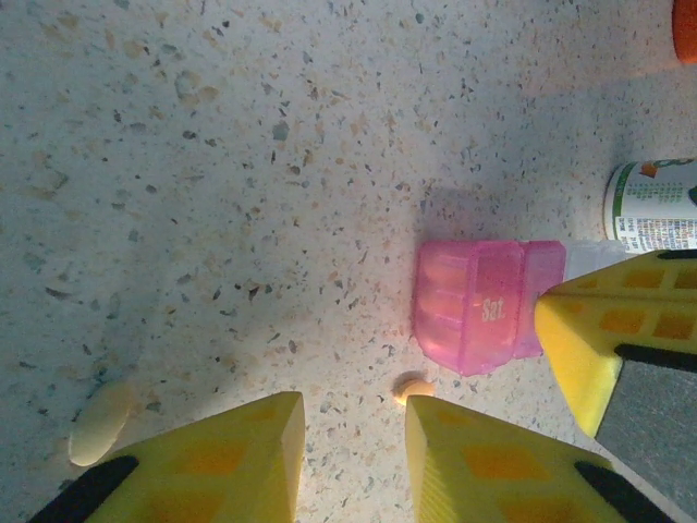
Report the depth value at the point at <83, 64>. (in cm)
7.7 centimetres.

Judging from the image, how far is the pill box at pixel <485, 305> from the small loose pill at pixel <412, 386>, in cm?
3.6 centimetres.

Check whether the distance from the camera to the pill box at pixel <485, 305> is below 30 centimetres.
Yes.

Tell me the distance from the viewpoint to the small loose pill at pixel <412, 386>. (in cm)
13.8 centimetres.

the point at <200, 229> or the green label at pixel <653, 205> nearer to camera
The point at <200, 229>.

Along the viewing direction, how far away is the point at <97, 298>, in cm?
8.2 centimetres.

